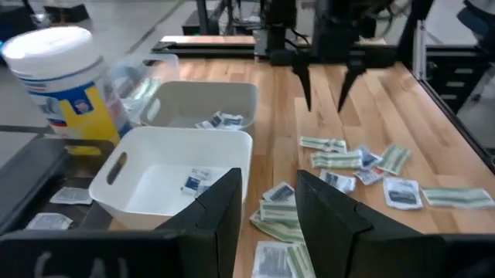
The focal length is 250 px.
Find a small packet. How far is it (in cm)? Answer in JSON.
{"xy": [47, 220], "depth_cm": 35.1}
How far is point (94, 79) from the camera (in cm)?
34.3
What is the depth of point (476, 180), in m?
0.393
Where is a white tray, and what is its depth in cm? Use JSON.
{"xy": [155, 157], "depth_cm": 42.0}
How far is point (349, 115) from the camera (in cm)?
52.9
